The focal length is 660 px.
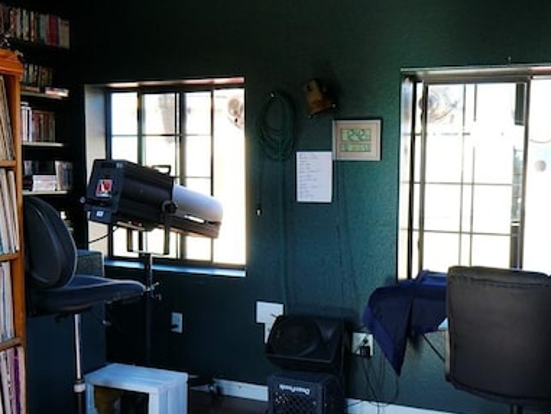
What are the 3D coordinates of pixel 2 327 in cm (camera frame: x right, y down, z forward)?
(-108, 48, 274)

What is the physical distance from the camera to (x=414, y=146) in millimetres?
3730

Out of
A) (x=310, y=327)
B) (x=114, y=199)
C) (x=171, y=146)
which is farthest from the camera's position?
(x=171, y=146)

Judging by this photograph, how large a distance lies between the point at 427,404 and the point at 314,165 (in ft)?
4.86

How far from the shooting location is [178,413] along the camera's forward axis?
3519 mm

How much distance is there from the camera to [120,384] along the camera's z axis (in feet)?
11.4

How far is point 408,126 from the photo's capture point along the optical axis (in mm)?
3680

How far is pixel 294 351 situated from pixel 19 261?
1.52m

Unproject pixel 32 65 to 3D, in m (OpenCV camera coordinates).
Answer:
(-1.51, -0.88, 4.39)

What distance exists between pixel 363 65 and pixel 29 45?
2.11 meters

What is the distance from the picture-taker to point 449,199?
12.0 feet

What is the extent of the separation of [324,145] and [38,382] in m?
1.92

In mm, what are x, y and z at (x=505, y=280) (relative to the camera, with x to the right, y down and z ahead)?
(895, 283, 2507)

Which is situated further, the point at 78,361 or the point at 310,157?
the point at 310,157

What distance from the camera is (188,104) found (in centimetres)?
439

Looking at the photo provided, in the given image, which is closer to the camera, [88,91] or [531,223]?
[531,223]

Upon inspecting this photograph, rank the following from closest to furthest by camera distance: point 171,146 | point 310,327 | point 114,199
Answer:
1. point 114,199
2. point 310,327
3. point 171,146

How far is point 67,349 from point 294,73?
1.93m

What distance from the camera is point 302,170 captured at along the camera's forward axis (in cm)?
385

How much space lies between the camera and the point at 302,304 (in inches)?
154

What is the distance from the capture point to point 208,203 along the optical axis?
12.0 feet

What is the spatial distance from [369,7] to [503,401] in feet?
7.17

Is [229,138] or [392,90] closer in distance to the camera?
[392,90]
